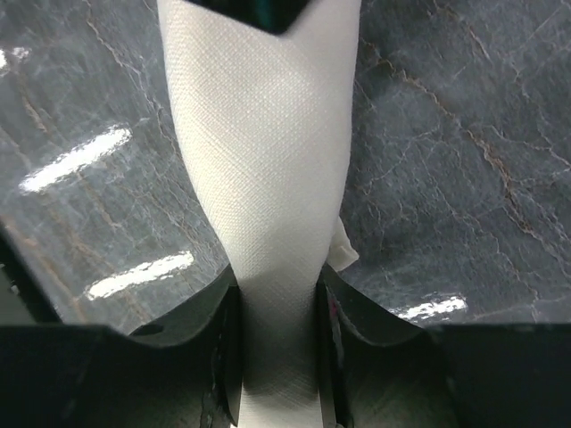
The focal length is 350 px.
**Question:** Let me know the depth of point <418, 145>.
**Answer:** 0.127 m

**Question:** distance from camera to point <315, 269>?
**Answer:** 0.113 m

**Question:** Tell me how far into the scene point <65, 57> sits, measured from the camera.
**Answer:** 0.156 m

